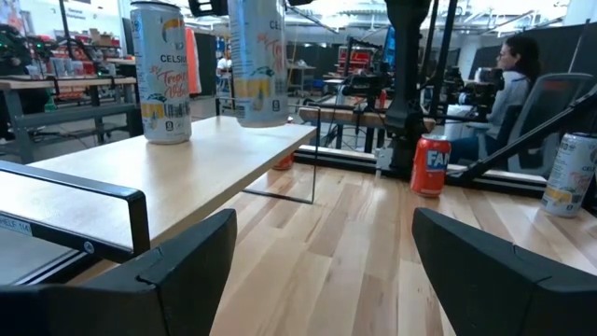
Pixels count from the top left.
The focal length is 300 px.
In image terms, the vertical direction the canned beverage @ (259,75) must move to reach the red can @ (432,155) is down.
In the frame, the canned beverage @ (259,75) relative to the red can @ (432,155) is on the left.
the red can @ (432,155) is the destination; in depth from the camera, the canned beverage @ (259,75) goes farther
